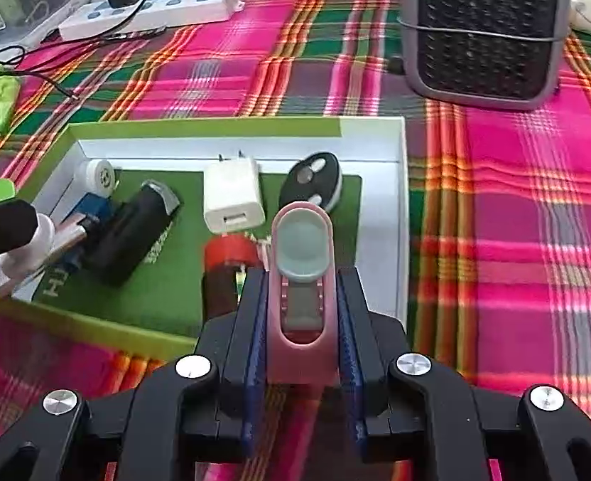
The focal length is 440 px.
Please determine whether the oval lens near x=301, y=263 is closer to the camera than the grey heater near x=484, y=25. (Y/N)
Y
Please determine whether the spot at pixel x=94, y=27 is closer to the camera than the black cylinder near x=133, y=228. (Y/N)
N
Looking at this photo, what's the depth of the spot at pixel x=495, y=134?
Around 0.267 m
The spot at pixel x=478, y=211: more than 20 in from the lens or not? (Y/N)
N
